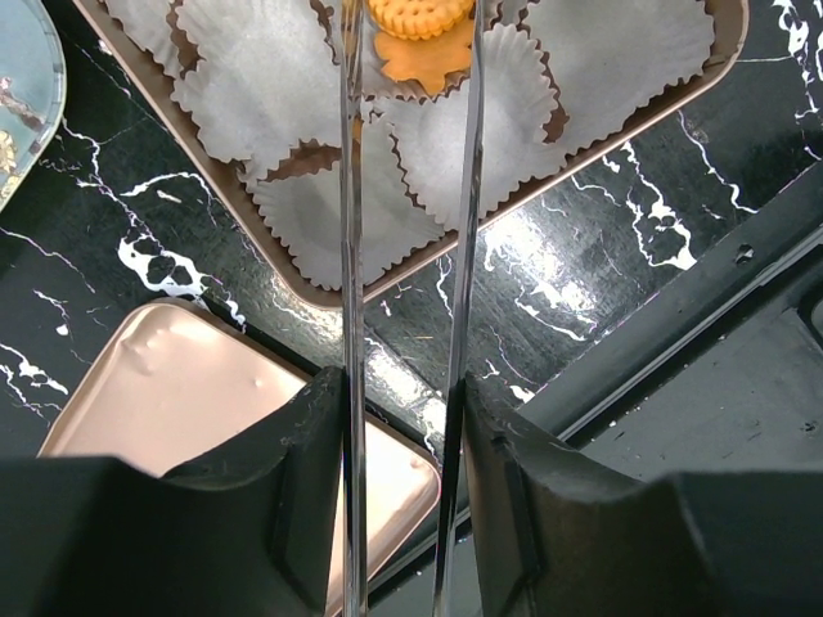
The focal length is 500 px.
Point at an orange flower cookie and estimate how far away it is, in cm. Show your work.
Pixel: (409, 19)
Endpoints: (376, 20), (461, 20)
Size in pixels = 461 − 376 = 85 px
Real size ≈ 3.2 cm
Distance from the camera = focal length × real size ÷ size in pixels = 500 × 3.2 ÷ 85 = 18.8 cm
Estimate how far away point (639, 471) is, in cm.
28.3
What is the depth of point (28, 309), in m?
0.246
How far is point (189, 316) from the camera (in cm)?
24.5
